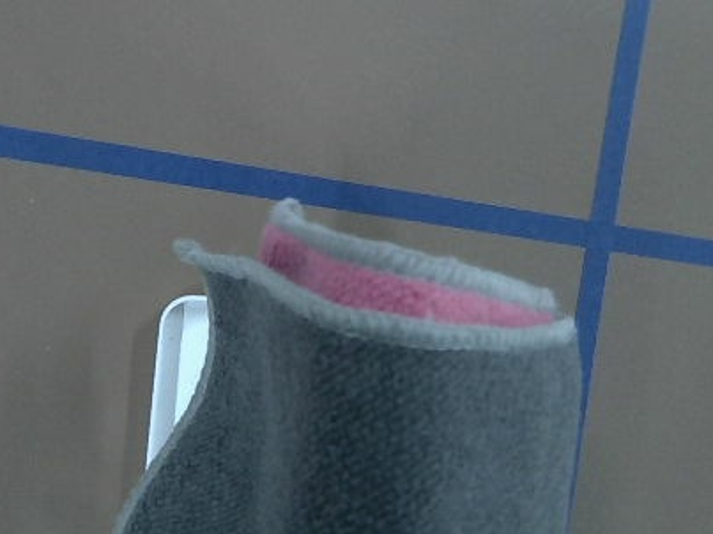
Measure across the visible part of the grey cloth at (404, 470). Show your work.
Actual span ≈ 8.1 cm
Edges: (166, 446), (569, 488)
Span in pixels = √((569 - 166)² + (488 - 446)²) = 405 px
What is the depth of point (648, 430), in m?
0.317
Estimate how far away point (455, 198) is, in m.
0.295
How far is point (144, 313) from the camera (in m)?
0.274
